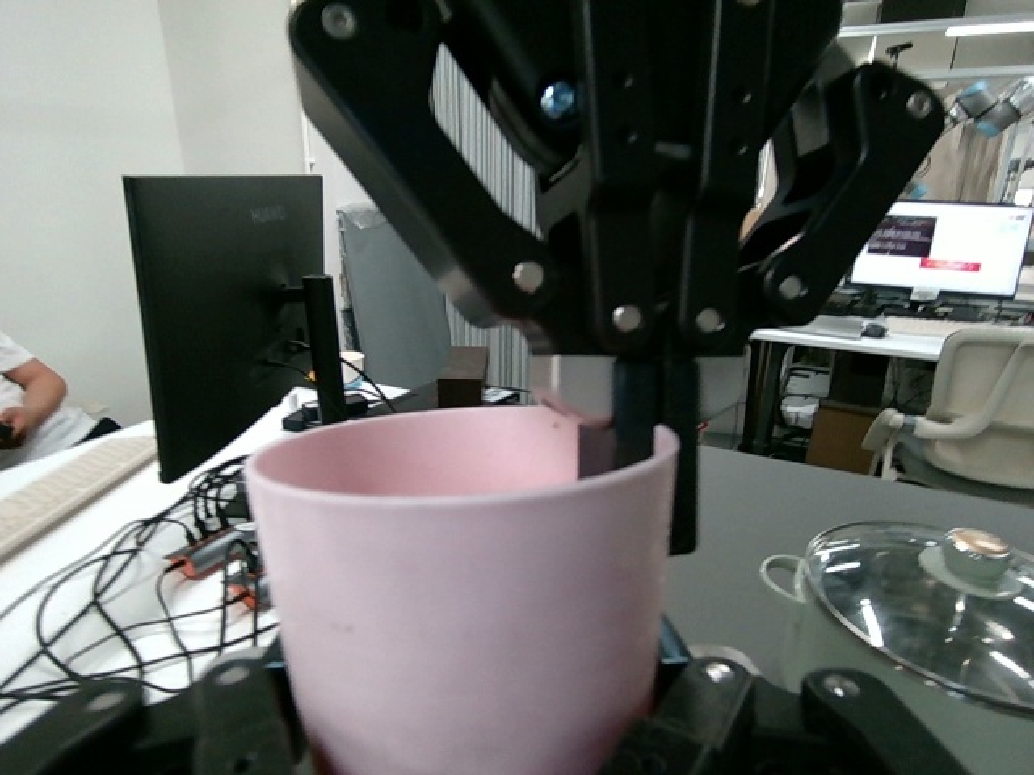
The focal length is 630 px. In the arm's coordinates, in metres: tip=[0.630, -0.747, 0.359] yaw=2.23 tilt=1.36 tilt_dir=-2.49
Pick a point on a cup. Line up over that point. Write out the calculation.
Cup: at (469, 583)
Spot straight below the gripper: (482, 630)
Offset right in the picture ≈ 0.002 m
Offset up in the picture ≈ -0.065 m (measured in the arm's xy plane; from this camera angle, the point appears above the landing spot)
Picture right, in the arm's axes = (cos(yaw), sin(yaw)) = (cos(2.23), sin(2.23)) = (-0.612, 0.790)
Picture up, in the arm's axes = (-sin(yaw), cos(yaw)) = (-0.790, -0.612)
Move = offset right × picture right + offset up × picture up = 0.002 × (-0.612, 0.790) + (-0.065) × (-0.790, -0.612) = (0.050, 0.041) m
Goal = tip + move = (0.630, -0.747) + (0.050, 0.041) = (0.680, -0.706) m
Distance to move = √(0.050² + 0.041²) = 0.065 m
Lined up already (within 0.02 m)? 0.065 ≥ 0.02, so no
